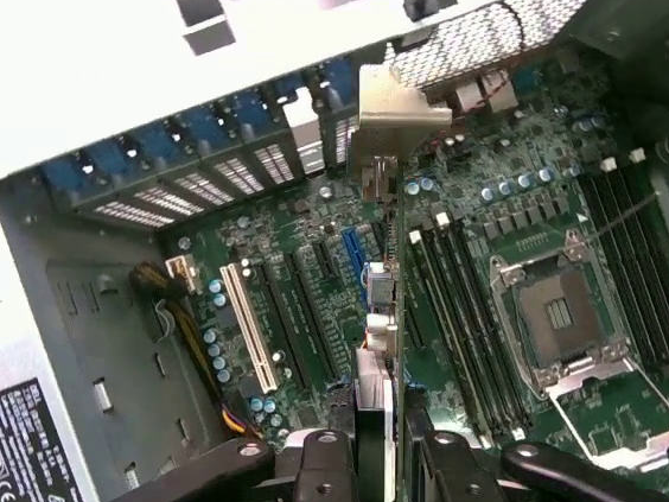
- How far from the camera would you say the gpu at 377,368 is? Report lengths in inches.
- 5.7 inches
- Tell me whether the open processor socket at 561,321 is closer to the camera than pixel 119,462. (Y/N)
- N
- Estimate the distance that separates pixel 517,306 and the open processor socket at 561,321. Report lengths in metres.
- 0.032 metres
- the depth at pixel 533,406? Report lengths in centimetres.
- 30.4 centimetres
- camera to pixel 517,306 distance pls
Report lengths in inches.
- 12.1 inches
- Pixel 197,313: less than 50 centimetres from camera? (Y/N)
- Y
